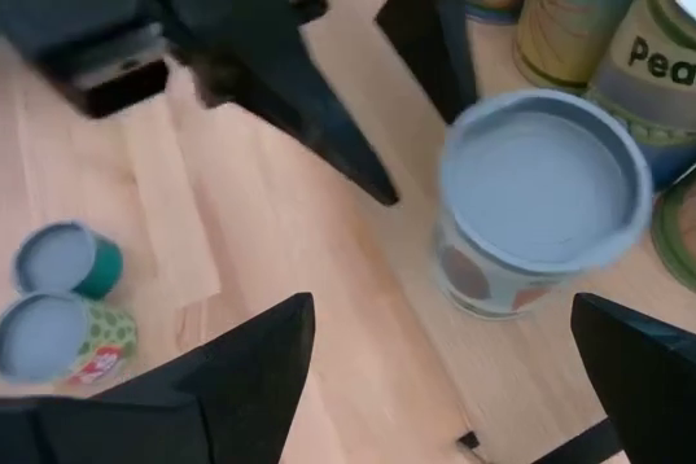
### Along the gripper's pointing direction, would the green-labelled can at [66, 335] lie beyond a 20 cm advance? True or false?
False

### Compared with the jaws, is the green-labelled can at [66, 335] on the left or the right?
Left

